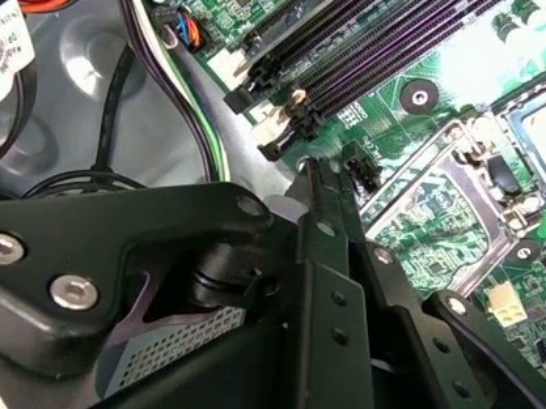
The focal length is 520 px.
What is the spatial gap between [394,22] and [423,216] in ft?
0.234

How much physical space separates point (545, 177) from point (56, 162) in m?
0.180

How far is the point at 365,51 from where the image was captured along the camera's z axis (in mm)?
156

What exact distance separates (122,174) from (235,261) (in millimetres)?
110

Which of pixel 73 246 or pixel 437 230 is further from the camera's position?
pixel 437 230

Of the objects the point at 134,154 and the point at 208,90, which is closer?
the point at 208,90

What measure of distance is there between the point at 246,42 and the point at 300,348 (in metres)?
0.100

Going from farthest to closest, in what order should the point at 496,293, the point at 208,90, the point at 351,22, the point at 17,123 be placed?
the point at 496,293, the point at 208,90, the point at 351,22, the point at 17,123

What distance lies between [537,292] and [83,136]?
0.615 ft

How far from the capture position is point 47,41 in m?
0.179

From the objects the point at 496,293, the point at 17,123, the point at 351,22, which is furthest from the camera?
the point at 496,293

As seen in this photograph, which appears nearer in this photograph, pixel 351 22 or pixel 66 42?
pixel 351 22

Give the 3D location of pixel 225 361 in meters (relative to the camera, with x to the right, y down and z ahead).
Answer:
(-0.007, 0.024, 0.077)

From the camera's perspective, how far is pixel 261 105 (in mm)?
162

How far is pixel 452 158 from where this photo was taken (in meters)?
0.173

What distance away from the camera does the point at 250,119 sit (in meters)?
0.170

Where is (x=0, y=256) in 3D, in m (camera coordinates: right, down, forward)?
(-0.038, 0.007, 0.073)

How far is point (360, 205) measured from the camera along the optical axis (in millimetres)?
186

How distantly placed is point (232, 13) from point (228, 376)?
0.385ft

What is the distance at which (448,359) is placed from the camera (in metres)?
0.088

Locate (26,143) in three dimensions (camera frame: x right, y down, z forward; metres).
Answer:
(-0.096, -0.024, 0.203)

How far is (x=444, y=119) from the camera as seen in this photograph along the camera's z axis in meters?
0.168

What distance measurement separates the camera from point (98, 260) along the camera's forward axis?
80 mm
